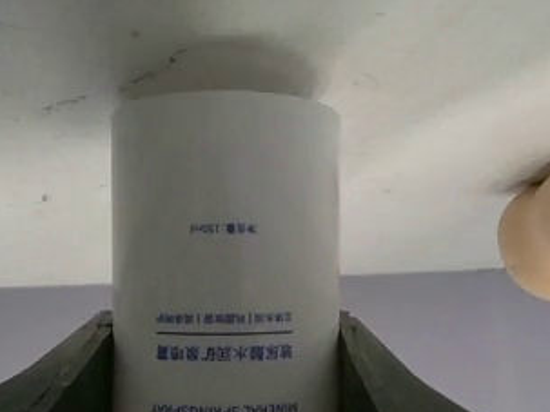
**Question:** How far does point (115,383) lie from the point of view of this shot?
**Answer:** It's about 5.0 in away.

**Question:** Tell me how far into the scene point (469,255) sits, measured from the camera.
**Answer:** 15.1 in or so.

**Question:** Which is nearest the camera out of point (538,115) and point (19,126)?
**Answer:** I'd say point (19,126).

**Question:** How far is point (423,55) from where the picture was taken?
**Answer:** About 5.2 in.

